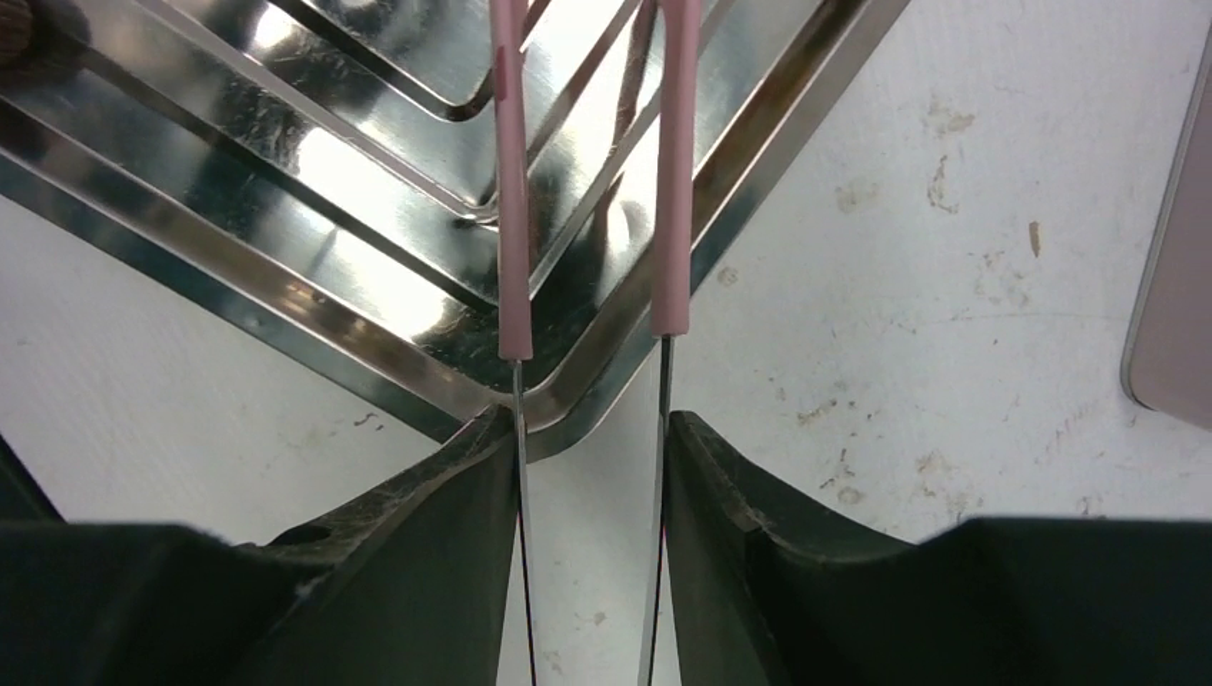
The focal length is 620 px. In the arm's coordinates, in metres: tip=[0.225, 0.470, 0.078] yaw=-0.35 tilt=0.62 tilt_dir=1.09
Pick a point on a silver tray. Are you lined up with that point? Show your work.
Silver tray: pixel (246, 139)
Spot straight below the gripper: (574, 350)
Error right in the image: about -0.097 m
Error up in the image: about 0.068 m
Image right, in the arm's axes = (cos(yaw), sin(yaw)) = (cos(-0.35), sin(-0.35)) = (0.939, -0.343)
Image up, in the arm's axes = (-sin(yaw), cos(yaw)) = (0.343, 0.939)
Move = error right * image right + error up * image up = -0.097 * (0.939, -0.343) + 0.068 * (0.343, 0.939) = (-0.068, 0.097) m
Target = tip + move = (0.225, 0.470) + (-0.068, 0.097) = (0.157, 0.567) m
Distance to move = sqrt((-0.068)^2 + 0.097^2) = 0.118 m
Lined up (within 0.02 m)? 0.118 >= 0.02, so no
